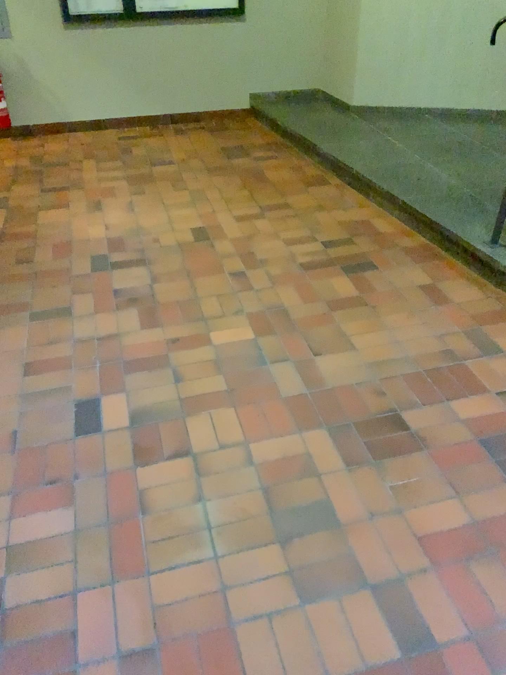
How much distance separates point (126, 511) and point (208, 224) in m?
2.15

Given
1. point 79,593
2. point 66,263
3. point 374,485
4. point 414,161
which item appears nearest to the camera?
point 79,593

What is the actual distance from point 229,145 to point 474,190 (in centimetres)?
215

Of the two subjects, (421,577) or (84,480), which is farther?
(84,480)

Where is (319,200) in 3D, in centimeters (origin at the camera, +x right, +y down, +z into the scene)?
(46, -88, 382)

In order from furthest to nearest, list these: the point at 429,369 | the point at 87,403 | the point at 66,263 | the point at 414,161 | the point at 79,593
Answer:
the point at 414,161
the point at 66,263
the point at 429,369
the point at 87,403
the point at 79,593

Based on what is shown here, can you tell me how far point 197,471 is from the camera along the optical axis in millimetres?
1945

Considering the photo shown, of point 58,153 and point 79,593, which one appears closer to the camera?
point 79,593

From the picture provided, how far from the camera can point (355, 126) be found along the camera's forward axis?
4695mm

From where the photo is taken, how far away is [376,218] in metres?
3.56

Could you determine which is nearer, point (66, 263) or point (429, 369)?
point (429, 369)

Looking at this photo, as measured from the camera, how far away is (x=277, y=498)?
1.85m

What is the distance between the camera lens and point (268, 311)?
2.75 meters

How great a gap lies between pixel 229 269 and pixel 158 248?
1.62 feet

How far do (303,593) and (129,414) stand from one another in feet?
3.14

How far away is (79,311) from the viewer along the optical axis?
2.76 meters

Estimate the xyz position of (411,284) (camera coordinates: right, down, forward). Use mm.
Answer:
(832, -237, 2928)

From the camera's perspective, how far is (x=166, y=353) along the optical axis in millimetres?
2484

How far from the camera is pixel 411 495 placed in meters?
1.85

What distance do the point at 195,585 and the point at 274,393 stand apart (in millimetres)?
861

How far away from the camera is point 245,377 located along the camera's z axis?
2.36 metres

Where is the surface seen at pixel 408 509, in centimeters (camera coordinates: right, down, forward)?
(50, 58, 181)

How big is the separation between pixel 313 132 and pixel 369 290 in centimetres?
226
